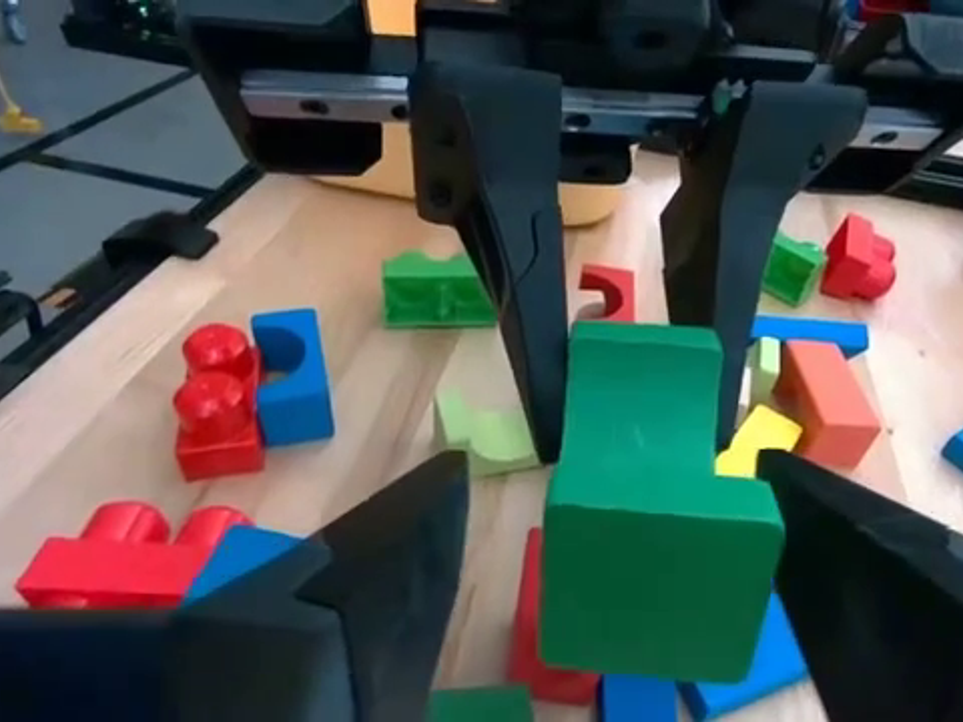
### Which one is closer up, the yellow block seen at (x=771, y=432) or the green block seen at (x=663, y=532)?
the green block

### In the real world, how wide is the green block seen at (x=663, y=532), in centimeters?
about 2.9 centimeters

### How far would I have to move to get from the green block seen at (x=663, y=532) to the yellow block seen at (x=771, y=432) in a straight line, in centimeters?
about 24.4 centimeters

